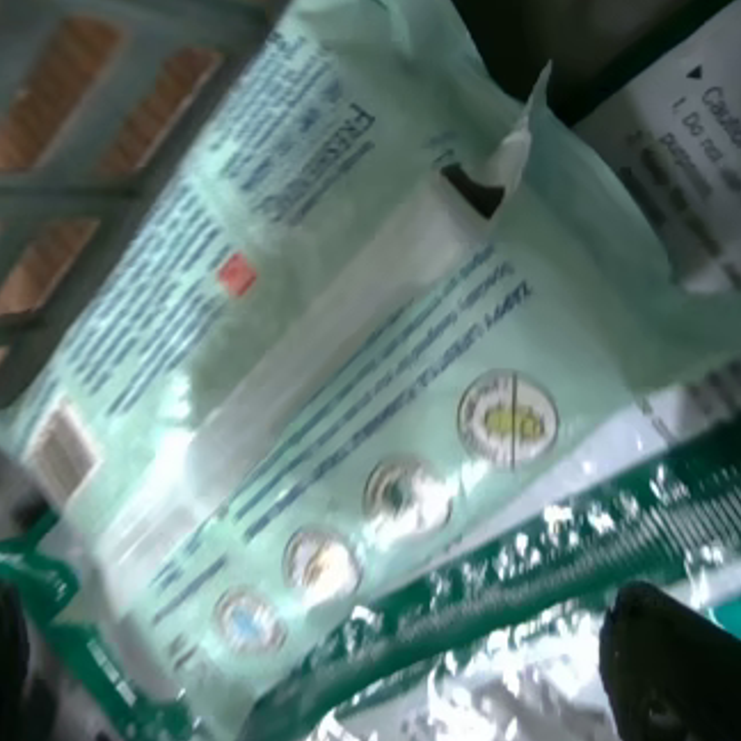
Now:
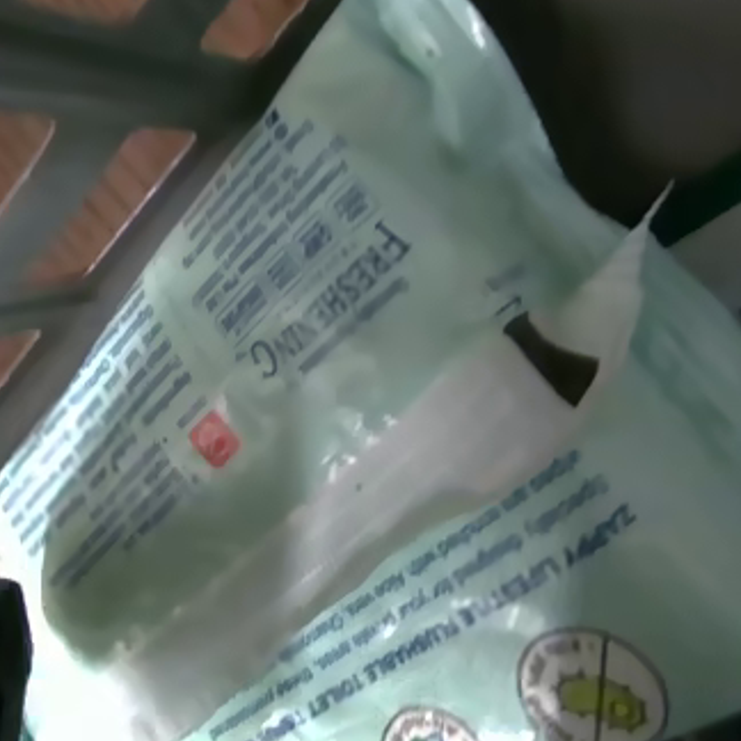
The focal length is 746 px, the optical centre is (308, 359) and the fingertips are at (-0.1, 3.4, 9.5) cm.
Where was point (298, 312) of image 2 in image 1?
[296, 171]
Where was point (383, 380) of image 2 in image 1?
[357, 214]
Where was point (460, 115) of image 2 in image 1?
[410, 31]
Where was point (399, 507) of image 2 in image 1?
[368, 305]
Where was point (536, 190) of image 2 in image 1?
[467, 83]
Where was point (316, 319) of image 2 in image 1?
[309, 175]
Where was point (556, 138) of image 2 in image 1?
[483, 47]
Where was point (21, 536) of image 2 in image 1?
[84, 380]
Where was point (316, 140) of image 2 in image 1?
[308, 49]
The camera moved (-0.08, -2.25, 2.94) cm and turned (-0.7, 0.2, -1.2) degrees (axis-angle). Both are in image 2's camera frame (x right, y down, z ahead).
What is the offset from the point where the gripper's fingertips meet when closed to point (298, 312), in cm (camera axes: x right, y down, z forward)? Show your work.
Match in image 1: (296, 171)
Lens distortion: small
Corrected for the turn = (296, 171) rotated by (0.7, -0.2, 1.2) degrees = (297, 161)
Parallax in y = 161 − 312 = -151 px
Pixels from centre = 161 − 359 = -198 px
Depth = (focal length × move down − pixels from centre × move ahead) / parallax = (746 × (-2.25) − (-198) × 2.94) / (-151) = (-1678.5 − (-582.12)) / (-151) = -1096.38 / (-151) = 7.3 cm
Right of the camera = (x − centre x) × depth / focal length = (298 − 308) × 7.3 / 746 = -0.1 cm
Down from the camera = (y − centre y) × depth / focal length = (312 − 359) × 7.3 / 746 = -0.5 cm
From the fingertips = (right, down, depth) − fingertips = (-0.1, -0.5, 7.3) − (-0.1, 3.4, 9.5) = (0.0, -3.9, -2.2) cm
Between the fingers? no
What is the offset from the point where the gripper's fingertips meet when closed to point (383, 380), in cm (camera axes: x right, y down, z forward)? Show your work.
Match in image 1: (357, 214)
Lens distortion: small
Corrected for the turn = (357, 214) rotated by (0.7, -0.2, 1.2) degrees = (358, 206)
Parallax in y = 206 − 380 = -174 px
Pixels from centre = 206 − 359 = -153 px
Depth = (focal length × move down − pixels from centre × move ahead) / parallax = (746 × (-2.25) − (-153) × 2.94) / (-174) = (-1678.5 − (-449.82)) / (-174) = -1228.68 / (-174) = 7.1 cm
Right of the camera = (x − centre x) × depth / focal length = (383 − 308) × 7.1 / 746 = 0.7 cm
Down from the camera = (y − centre y) × depth / focal length = (380 − 359) × 7.1 / 746 = 0.2 cm
From the fingertips = (right, down, depth) − fingertips = (0.7, 0.2, 7.1) − (-0.1, 3.4, 9.5) = (0.8, -3.2, -2.4) cm
Between the fingers? no
